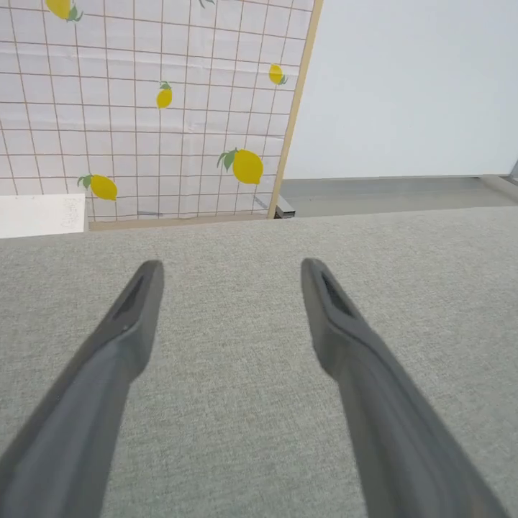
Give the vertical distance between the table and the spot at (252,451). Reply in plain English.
It's 0.0 centimetres up.
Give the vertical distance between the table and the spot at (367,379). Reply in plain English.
Its height is 10.5 centimetres.
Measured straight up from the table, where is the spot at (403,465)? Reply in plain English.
Its height is 10.5 centimetres.
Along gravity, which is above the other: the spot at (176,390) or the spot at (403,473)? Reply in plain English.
It's the spot at (403,473).
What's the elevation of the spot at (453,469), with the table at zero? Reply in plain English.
It's 10.7 centimetres up.
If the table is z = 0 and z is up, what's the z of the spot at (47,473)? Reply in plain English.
Its height is 9.9 centimetres.
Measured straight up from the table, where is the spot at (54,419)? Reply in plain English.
It's 10.0 centimetres up.
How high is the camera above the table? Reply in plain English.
It's 16.0 centimetres up.
